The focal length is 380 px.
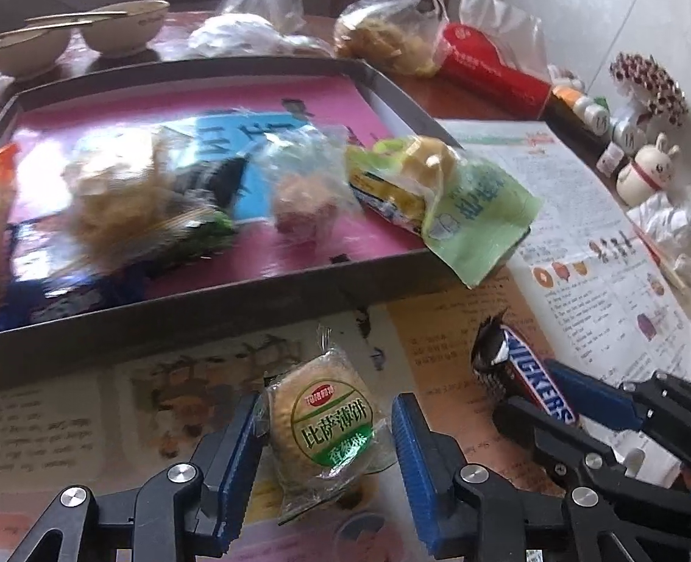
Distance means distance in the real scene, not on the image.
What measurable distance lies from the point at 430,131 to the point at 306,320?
17.4cm

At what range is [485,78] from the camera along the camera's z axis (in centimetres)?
44.3

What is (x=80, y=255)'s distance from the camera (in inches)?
4.70

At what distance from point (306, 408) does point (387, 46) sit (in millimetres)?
442

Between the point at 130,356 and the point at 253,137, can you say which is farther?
the point at 253,137

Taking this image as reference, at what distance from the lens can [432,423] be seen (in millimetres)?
152

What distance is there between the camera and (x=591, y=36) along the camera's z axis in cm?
63.7

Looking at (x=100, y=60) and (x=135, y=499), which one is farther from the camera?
(x=100, y=60)

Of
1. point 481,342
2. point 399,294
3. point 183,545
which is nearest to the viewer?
point 183,545

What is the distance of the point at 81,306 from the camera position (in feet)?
0.377

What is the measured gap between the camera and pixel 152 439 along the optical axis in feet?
0.389

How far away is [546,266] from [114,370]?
0.272m

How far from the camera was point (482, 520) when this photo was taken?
0.060 m

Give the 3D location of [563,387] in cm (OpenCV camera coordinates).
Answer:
(10.0, 4.7, 14.5)

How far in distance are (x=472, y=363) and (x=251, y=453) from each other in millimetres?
105

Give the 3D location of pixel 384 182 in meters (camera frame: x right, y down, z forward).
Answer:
(0.020, -0.052, 0.194)

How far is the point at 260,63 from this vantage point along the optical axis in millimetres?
272

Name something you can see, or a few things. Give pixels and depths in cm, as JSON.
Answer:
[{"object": "tray", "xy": [156, 338], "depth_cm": 12.8}]
